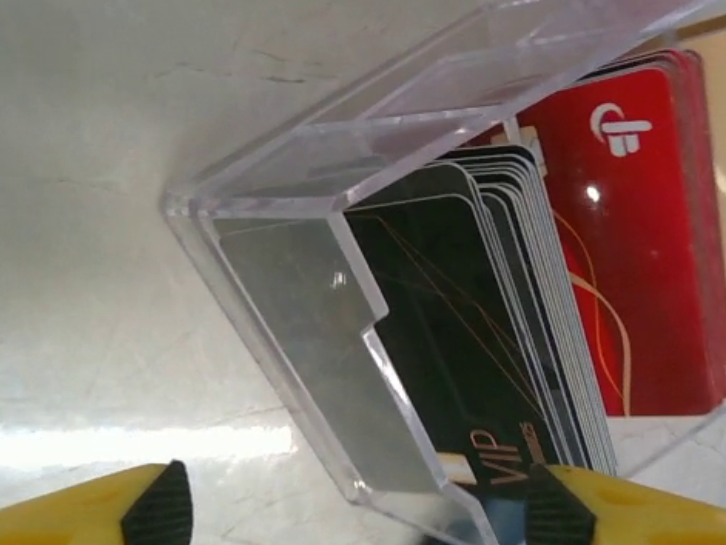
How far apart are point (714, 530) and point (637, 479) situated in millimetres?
211

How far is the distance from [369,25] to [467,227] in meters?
0.062

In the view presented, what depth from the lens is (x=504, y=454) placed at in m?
0.137

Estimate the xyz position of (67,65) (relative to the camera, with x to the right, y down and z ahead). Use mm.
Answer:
(-54, -38, 110)

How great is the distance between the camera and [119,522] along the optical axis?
6.9cm

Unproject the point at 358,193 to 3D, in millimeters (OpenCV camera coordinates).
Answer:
(-1, -13, 96)

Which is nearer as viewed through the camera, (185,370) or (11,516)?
(11,516)

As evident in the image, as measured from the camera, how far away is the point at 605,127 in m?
0.111

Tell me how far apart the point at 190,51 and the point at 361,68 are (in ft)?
0.130

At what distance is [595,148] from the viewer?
114 mm

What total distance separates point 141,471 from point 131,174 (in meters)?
0.062

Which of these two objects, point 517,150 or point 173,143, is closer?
point 517,150

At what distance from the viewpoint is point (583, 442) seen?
0.129 m

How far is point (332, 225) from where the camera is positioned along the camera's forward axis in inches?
3.85

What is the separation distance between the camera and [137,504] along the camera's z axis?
74 mm

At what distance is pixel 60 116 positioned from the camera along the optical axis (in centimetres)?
11.1

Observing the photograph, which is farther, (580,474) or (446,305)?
(446,305)
